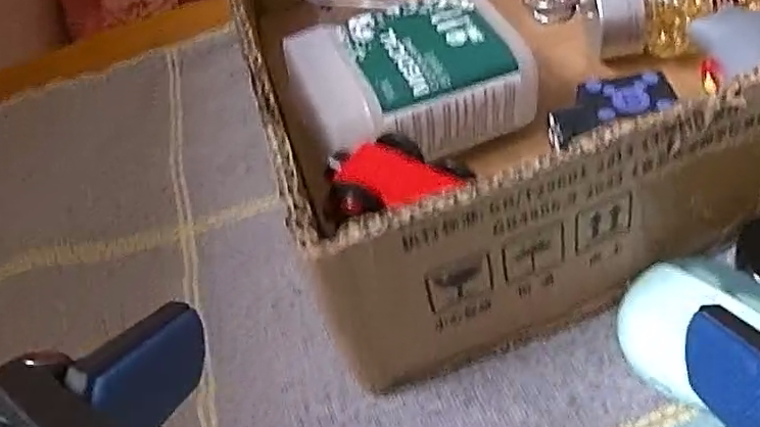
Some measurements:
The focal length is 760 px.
<question>If an object at the centre and the silver cap at pixel (615, 14) were listed from right to left, would the silver cap at pixel (615, 14) be listed after or before the centre object?</question>
<answer>before</answer>
<question>Splitting the image down the middle and listing items per half, on which half's list, right or left, does the silver cap at pixel (615, 14) appear?</question>
<answer>right</answer>
